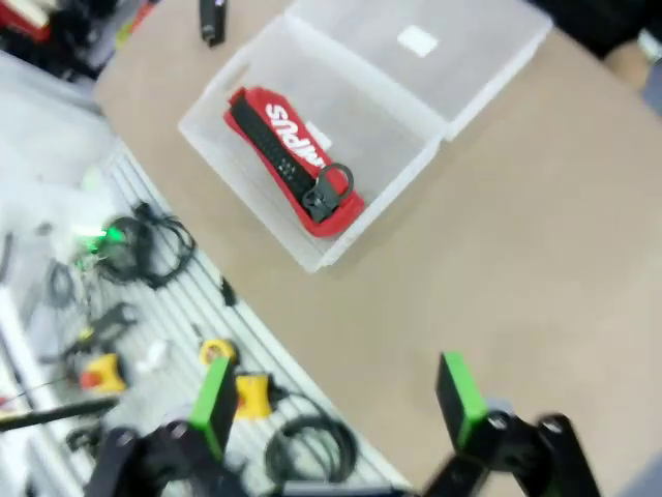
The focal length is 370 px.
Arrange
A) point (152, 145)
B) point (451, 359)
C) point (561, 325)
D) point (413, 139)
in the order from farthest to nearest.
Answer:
point (152, 145)
point (413, 139)
point (561, 325)
point (451, 359)

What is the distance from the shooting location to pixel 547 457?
0.251ft

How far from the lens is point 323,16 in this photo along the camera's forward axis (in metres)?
0.48

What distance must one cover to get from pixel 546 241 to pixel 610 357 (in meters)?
0.17

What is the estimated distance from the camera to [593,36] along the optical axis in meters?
0.43

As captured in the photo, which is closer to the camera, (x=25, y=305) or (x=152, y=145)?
(x=152, y=145)

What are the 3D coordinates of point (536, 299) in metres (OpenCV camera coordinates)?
(0.239, 0.052, 0.396)

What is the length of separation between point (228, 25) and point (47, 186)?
19.04 inches

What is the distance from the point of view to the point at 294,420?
59.5 centimetres

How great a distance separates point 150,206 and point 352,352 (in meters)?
0.54

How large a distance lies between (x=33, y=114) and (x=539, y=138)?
1898 millimetres

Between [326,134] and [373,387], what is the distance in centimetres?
33.2

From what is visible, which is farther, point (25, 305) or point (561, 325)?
point (25, 305)

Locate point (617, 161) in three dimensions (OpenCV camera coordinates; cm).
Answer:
(36.2, -12.0, 37.2)

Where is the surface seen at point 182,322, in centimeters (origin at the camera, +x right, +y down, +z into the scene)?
(-29.3, 13.2, 69.4)

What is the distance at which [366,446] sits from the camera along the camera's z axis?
56.8 centimetres

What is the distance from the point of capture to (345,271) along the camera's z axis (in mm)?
466

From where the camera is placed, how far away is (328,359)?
464 mm

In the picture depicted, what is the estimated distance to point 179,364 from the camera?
68.8cm

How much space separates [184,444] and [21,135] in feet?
6.30

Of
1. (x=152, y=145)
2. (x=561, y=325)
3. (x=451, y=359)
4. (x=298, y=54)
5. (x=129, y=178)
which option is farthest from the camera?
(x=129, y=178)

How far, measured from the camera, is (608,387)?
35.4 cm

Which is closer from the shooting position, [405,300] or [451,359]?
[451,359]
